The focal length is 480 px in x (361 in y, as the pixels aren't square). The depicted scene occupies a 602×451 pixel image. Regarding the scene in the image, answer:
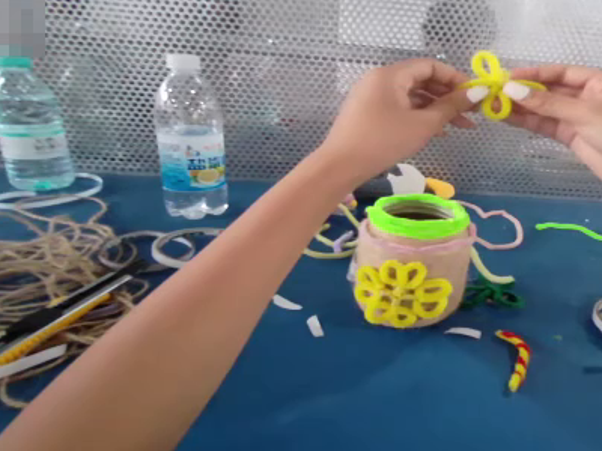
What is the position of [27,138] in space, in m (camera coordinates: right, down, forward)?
(-0.316, -0.145, 0.692)

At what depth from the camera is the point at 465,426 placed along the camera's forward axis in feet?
0.938

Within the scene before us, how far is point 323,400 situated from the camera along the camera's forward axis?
33.0 cm

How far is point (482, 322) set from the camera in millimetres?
389

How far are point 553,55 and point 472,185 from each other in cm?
28.7

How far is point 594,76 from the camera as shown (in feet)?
0.837

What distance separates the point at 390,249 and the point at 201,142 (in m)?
0.316

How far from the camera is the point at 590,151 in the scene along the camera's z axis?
0.259 m

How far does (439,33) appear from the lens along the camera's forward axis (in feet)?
2.067

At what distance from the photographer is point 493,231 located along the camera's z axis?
565 millimetres

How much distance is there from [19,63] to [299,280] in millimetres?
496

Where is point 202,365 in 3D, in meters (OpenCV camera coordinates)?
(-0.041, 0.085, 0.257)

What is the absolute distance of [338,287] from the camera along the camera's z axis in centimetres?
45.0

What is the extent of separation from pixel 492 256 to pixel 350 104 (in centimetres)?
32.7

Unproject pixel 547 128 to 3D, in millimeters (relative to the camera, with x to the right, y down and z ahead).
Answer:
(163, -85, 286)

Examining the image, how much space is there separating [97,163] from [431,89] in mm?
593

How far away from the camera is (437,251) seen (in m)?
0.338
